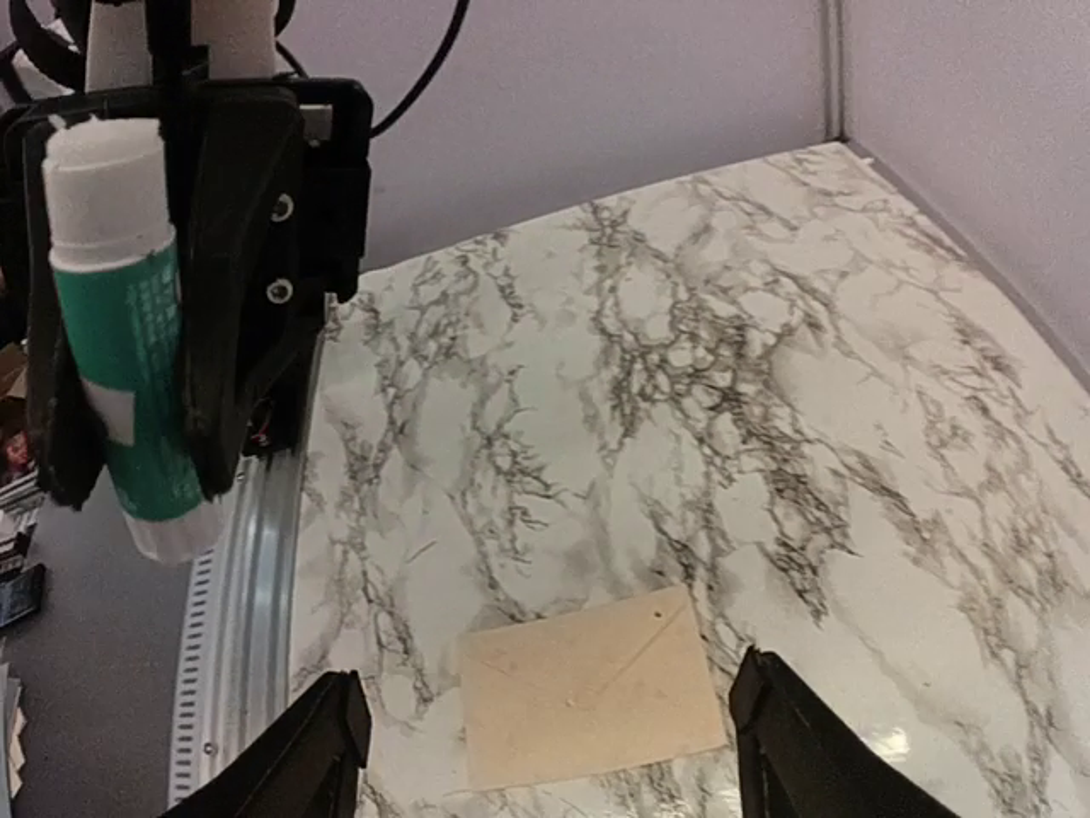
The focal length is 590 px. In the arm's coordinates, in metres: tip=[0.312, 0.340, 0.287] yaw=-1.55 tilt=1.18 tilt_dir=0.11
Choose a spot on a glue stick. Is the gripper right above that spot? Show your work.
Glue stick: at (104, 169)
Going straight down, the gripper lands at: (634, 789)
Gap right in the picture: about -0.033 m
Gap up in the picture: about 0.035 m
Picture right, in the arm's axes = (cos(yaw), sin(yaw)) = (cos(-1.55), sin(-1.55)) = (0.021, -1.000)
Picture up, in the arm's axes = (-sin(yaw), cos(yaw)) = (1.000, 0.021)
Move = gap right * picture right + gap up * picture up = -0.033 * (0.021, -1.000) + 0.035 * (1.000, 0.021) = (0.034, 0.034) m
Goal = tip + move = (0.312, 0.340) + (0.034, 0.034) = (0.346, 0.374) m
Distance to move = sqrt(0.034^2 + 0.034^2) = 0.048 m
Lined up (within 0.02 m)? 0.048 >= 0.02, so no
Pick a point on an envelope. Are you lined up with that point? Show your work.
Envelope: at (591, 691)
Going straight down, the gripper lands at: (634, 789)
Gap right in the picture: about -0.023 m
Gap up in the picture: about 0.065 m
Picture right, in the arm's axes = (cos(yaw), sin(yaw)) = (cos(-1.55), sin(-1.55)) = (0.021, -1.000)
Picture up, in the arm's axes = (-sin(yaw), cos(yaw)) = (1.000, 0.021)
Move = gap right * picture right + gap up * picture up = -0.023 * (0.021, -1.000) + 0.065 * (1.000, 0.021) = (0.065, 0.024) m
Goal = tip + move = (0.312, 0.340) + (0.065, 0.024) = (0.377, 0.364) m
Distance to move = sqrt(0.065^2 + 0.024^2) = 0.069 m
Lined up (within 0.02 m)? 0.069 >= 0.02, so no
